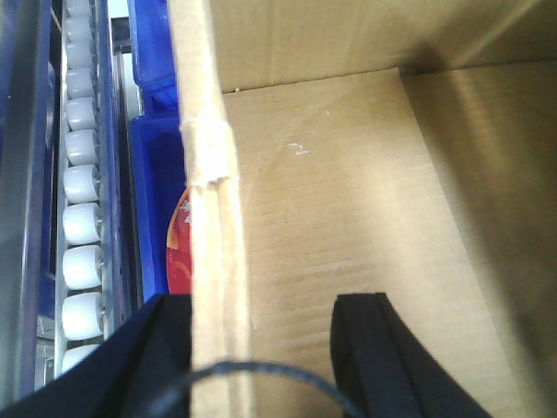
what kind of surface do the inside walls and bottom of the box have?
plain, smooth brown cardboard

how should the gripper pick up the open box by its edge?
pinch the wall gently without crushing it

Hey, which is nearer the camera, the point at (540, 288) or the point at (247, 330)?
the point at (247, 330)

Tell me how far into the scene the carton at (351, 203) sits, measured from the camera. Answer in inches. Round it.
12 inches

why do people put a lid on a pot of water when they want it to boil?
the lid keeps the heat in, so the water boils faster.

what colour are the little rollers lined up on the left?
white

